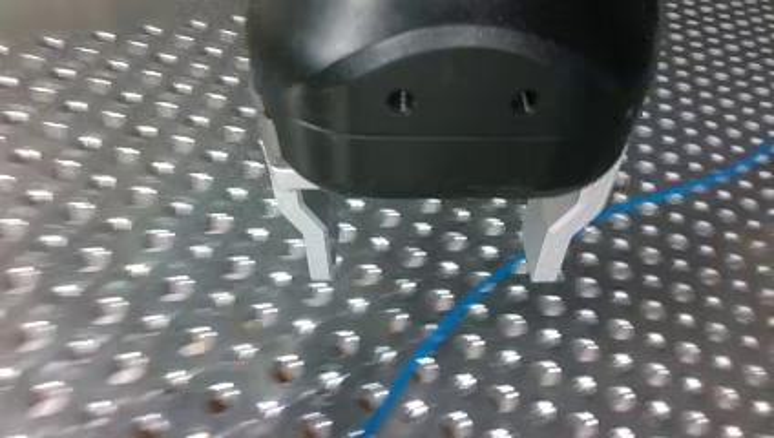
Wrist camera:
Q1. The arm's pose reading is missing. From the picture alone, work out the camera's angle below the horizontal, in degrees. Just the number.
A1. 50

